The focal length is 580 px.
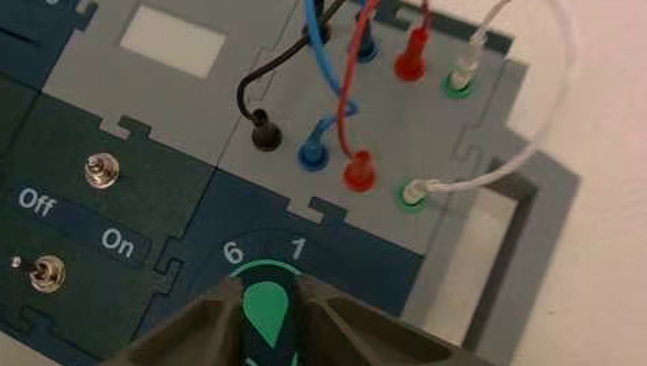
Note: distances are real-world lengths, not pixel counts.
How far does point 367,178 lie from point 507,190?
0.069 meters

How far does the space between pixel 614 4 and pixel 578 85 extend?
55mm

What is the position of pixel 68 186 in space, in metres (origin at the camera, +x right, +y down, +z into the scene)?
(-0.119, 0.002, 0.258)

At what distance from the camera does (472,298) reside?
28.0 centimetres

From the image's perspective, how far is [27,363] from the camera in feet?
1.000

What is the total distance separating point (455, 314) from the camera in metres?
0.278

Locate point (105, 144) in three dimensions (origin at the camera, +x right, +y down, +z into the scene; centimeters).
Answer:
(-10.3, -1.8, 26.4)

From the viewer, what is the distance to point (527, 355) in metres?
0.312

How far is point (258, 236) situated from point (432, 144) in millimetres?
86

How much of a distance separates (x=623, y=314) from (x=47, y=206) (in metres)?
0.293

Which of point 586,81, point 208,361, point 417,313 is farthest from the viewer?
point 586,81

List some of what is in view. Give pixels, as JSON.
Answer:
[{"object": "black wire", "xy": [262, 71]}]

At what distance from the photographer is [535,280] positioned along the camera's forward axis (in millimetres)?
250

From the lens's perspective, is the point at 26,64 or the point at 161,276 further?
the point at 26,64

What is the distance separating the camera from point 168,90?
271 mm

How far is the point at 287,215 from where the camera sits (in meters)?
0.255

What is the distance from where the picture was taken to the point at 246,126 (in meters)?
0.266

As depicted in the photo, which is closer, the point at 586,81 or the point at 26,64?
the point at 26,64
